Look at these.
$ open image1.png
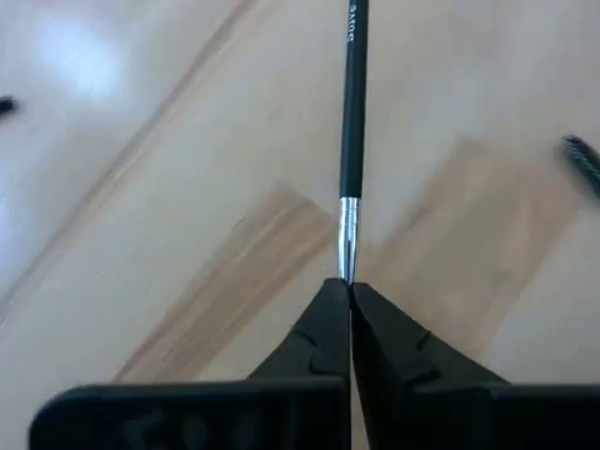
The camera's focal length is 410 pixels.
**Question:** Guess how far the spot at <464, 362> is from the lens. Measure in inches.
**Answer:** 2.5 inches

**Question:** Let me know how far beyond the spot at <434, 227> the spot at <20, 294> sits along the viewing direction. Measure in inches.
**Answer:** 1.0 inches

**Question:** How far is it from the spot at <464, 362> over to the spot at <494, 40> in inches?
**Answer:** 4.5 inches

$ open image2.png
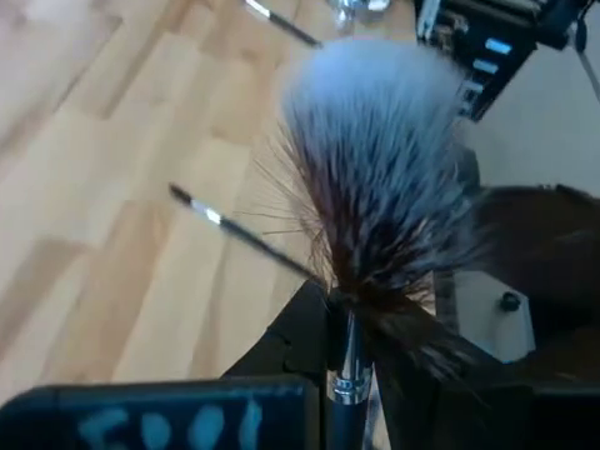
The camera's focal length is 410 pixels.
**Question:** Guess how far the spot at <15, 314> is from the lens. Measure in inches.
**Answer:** 10.5 inches

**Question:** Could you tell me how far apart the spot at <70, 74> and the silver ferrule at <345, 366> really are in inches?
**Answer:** 16.4 inches

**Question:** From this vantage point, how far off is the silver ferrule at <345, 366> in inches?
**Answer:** 3.6 inches

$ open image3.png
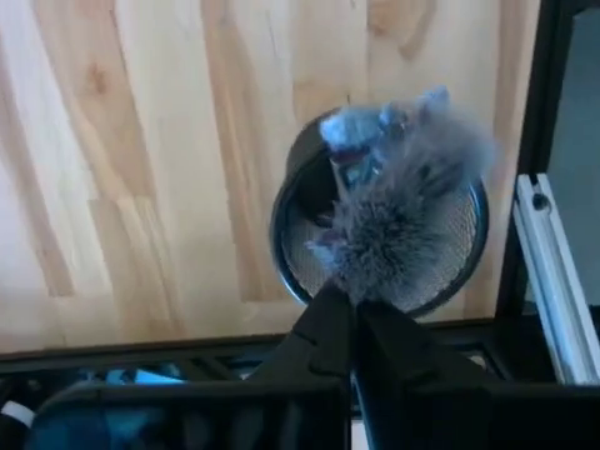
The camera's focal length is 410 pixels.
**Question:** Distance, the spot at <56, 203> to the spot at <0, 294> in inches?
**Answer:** 3.3 inches

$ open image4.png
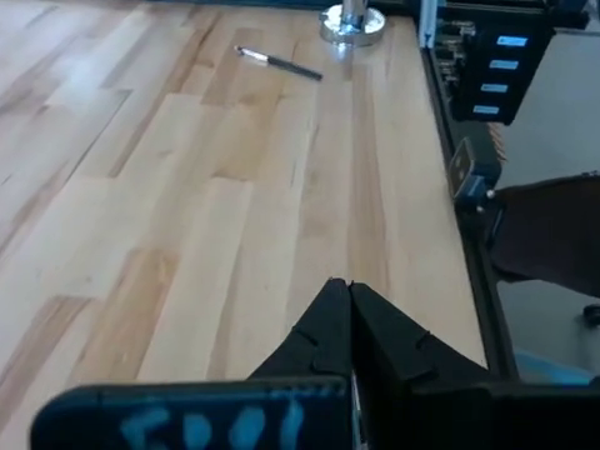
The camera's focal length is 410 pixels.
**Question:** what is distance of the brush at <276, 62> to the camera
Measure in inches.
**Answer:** 21.1 inches

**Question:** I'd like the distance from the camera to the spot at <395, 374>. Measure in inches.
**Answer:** 2.5 inches

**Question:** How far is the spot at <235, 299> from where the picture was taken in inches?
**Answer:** 11.7 inches

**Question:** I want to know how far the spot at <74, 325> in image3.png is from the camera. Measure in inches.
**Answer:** 11.4 inches

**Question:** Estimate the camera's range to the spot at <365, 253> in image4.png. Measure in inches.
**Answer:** 12.9 inches

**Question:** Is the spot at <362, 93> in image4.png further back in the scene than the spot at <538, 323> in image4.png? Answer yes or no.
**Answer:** no

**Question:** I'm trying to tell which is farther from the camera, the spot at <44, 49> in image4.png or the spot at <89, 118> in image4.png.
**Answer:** the spot at <44, 49> in image4.png

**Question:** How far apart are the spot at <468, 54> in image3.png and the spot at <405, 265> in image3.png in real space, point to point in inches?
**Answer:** 6.9 inches

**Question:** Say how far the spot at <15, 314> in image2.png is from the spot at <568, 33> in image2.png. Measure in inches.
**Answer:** 33.4 inches

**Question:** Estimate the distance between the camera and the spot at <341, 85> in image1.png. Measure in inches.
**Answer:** 5.5 inches

